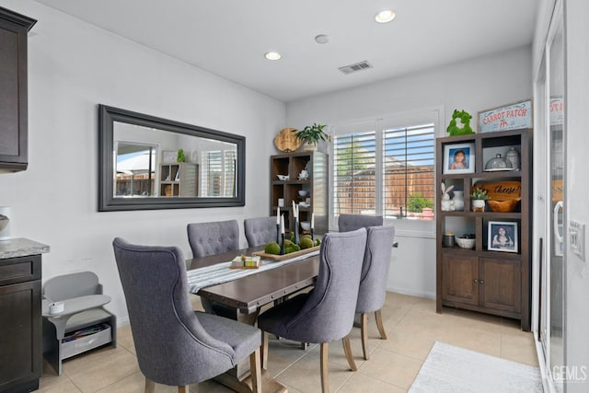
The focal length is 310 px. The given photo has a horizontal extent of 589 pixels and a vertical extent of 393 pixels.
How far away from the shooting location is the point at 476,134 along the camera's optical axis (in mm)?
3127

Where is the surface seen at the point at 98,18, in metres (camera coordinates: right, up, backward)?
(-1.68, 1.53, -2.71)

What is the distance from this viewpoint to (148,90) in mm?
3223

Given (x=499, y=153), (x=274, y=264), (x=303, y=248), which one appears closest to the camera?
(x=274, y=264)

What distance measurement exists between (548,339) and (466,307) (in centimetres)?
112

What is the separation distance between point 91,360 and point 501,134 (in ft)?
13.2

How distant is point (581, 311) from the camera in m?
0.98

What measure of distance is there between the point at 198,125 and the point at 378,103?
232 centimetres

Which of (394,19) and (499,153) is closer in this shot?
(394,19)

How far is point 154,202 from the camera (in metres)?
3.25

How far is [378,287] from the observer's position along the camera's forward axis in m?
2.41

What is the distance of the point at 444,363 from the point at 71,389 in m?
2.59

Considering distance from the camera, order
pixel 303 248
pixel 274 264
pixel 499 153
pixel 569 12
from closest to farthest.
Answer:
pixel 569 12, pixel 274 264, pixel 303 248, pixel 499 153

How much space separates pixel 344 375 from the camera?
7.14 feet

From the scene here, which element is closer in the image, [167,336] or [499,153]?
[167,336]

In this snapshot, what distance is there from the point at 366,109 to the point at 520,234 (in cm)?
231

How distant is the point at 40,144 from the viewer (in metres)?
2.50

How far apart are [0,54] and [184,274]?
202 centimetres

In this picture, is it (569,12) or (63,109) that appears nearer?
(569,12)

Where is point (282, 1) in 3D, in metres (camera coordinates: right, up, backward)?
(-0.09, 1.54, -2.48)

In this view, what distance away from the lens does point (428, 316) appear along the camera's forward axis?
3256 mm

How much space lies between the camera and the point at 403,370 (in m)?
2.25

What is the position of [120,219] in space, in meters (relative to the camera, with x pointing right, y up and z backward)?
(-1.67, -0.22, -3.01)
